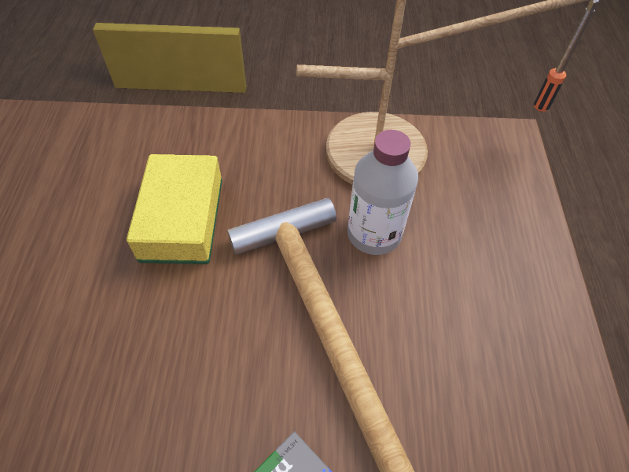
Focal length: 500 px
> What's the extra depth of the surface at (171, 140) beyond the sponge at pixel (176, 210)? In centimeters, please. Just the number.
10.9
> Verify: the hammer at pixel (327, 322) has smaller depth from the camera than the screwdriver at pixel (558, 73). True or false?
true
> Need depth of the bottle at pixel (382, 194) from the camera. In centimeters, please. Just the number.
44.1
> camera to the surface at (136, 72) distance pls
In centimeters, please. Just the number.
193.4
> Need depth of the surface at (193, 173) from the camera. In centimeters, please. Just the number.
52.2
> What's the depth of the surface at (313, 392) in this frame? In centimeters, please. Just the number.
43.9
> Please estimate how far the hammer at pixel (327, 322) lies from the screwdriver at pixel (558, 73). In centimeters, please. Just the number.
35.0
